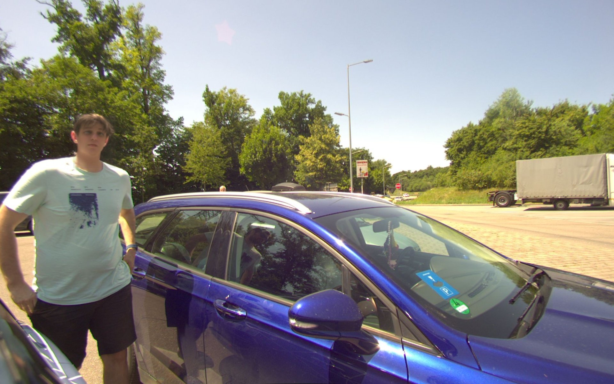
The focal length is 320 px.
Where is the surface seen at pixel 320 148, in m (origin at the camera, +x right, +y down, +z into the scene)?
(1.38, -3.09, 23.68)

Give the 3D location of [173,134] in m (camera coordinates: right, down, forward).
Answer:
(-17.17, -7.32, 42.54)

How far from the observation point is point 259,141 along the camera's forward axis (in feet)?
116

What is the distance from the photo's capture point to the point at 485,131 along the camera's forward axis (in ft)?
153

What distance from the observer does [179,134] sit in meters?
39.6

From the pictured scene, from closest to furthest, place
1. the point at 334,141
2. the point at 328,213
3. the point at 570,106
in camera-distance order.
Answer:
the point at 328,213, the point at 334,141, the point at 570,106

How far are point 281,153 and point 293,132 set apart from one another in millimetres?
36975

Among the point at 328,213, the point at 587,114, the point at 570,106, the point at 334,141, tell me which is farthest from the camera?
the point at 570,106

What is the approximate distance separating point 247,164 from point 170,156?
33.6ft

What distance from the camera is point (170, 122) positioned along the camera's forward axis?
42889 millimetres

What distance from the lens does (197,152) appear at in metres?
31.2

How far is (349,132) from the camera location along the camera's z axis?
27.1m

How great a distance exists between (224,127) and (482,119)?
39.0 metres

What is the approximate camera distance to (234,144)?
45.8 meters

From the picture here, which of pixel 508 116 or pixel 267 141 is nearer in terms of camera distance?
pixel 267 141

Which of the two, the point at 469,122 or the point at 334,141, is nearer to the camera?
the point at 334,141

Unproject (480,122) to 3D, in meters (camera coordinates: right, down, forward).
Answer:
(27.39, -10.21, 49.09)

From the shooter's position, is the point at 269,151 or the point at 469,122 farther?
the point at 469,122

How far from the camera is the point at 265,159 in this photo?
35.1m

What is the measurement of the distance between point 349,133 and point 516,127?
25040 mm

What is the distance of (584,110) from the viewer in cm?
3949

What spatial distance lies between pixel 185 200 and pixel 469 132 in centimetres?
5109

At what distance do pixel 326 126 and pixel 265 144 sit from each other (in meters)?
11.3
